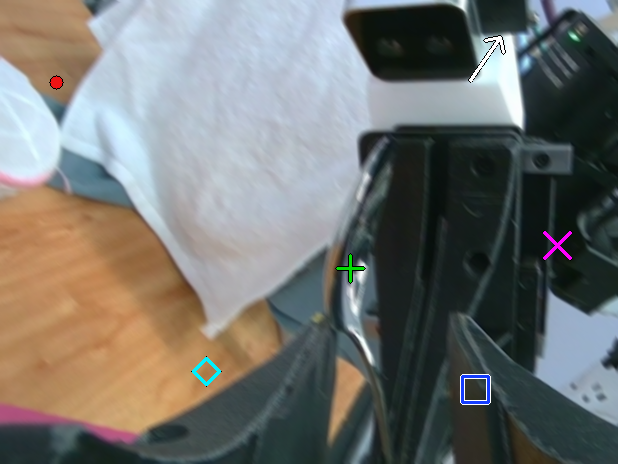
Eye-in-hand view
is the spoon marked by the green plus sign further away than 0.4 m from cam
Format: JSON {"result": false}
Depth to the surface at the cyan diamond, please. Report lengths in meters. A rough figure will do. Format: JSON {"result_m": 0.61}
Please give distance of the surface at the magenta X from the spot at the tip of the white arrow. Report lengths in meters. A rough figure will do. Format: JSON {"result_m": 0.14}
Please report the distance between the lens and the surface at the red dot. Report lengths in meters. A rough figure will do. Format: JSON {"result_m": 0.71}
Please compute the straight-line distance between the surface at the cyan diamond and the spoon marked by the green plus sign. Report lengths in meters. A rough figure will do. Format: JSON {"result_m": 0.44}
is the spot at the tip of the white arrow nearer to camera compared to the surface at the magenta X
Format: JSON {"result": true}
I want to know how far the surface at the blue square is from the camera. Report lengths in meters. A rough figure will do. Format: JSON {"result_m": 0.09}
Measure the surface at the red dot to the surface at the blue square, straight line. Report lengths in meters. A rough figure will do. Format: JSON {"result_m": 0.73}
